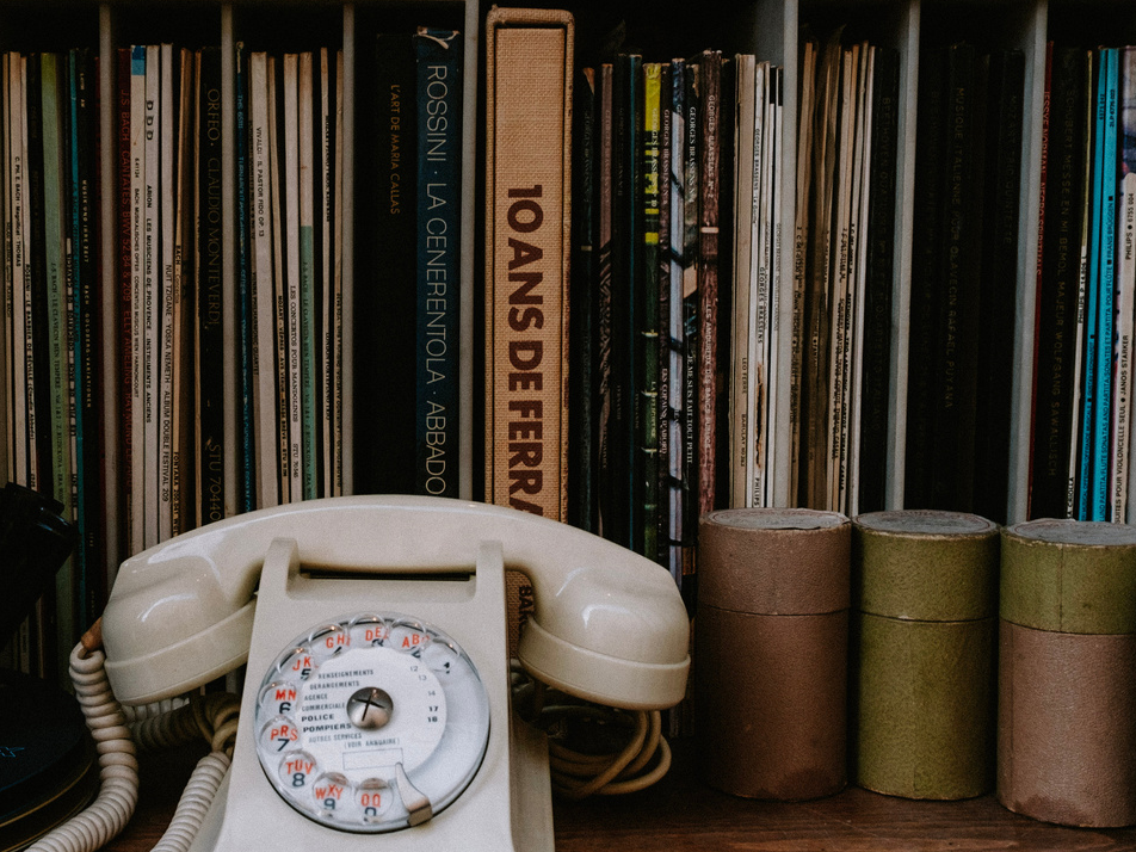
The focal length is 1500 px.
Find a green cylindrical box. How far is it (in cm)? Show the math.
Pixel: (926, 653)
Edges: (924, 800), (926, 510)
Size in the image = sqrt((926 - 924)^2 + (800 - 510)^2) = 290 px
Real size: about 12.3 cm
Depth = focal length * real size / size in the image = 1500 * 12.3 / 290 = 63.6 cm
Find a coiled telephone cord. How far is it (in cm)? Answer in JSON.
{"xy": [117, 813], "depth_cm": 59.5}
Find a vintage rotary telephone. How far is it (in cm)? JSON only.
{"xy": [355, 728], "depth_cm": 54.7}
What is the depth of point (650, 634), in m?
0.577
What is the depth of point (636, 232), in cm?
70.9
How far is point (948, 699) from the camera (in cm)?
63.6
